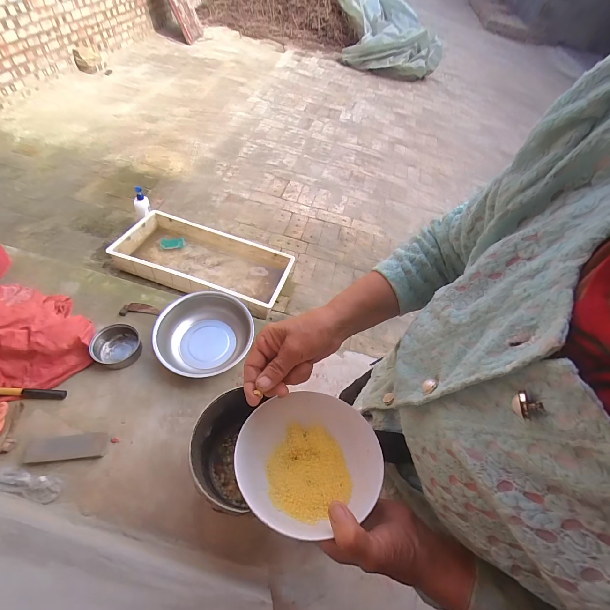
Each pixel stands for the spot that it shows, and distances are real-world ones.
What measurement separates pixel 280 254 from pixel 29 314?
3.635 feet

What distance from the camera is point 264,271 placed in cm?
165.1

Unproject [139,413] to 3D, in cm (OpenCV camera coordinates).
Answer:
(-59.9, 39.4, 109.7)

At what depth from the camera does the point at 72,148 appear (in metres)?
2.18

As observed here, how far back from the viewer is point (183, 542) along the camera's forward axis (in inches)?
34.31

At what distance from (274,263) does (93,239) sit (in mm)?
988

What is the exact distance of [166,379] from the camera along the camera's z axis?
1.19m

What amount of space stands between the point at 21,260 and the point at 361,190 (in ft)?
6.94

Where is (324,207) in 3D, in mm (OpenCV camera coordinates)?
(142, -697, 2155)

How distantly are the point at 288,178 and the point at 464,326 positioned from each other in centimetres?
243.7

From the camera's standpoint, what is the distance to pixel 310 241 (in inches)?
76.02

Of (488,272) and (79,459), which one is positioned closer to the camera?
(488,272)

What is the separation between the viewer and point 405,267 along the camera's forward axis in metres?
0.37

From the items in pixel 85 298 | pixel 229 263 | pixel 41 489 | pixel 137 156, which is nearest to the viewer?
pixel 41 489

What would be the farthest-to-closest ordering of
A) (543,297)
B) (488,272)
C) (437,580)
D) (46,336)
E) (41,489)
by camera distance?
(46,336), (41,489), (437,580), (488,272), (543,297)

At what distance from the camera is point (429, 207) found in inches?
90.31

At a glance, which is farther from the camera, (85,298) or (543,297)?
(85,298)

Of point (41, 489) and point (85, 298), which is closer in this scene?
point (41, 489)

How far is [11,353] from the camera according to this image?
1.08m

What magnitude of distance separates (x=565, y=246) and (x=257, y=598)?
75.8cm

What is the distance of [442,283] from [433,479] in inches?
8.96

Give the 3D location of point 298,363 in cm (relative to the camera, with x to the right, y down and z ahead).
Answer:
(-0.7, 6.2, 32.1)

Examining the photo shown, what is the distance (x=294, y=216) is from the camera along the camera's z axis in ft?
6.82
